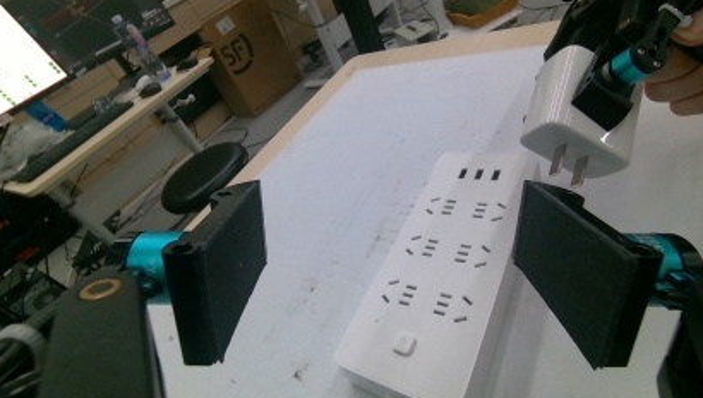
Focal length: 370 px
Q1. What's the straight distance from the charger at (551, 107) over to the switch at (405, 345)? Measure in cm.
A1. 15.5

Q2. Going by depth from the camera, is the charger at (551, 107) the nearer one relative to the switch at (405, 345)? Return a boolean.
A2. True

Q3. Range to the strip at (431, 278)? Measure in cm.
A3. 25.7

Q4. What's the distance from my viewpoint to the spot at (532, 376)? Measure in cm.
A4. 21.5

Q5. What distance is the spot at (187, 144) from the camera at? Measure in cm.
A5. 182.3

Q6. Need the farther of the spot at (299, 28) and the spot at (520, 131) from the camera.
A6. spot at (299, 28)

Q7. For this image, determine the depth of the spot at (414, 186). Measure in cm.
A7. 38.2

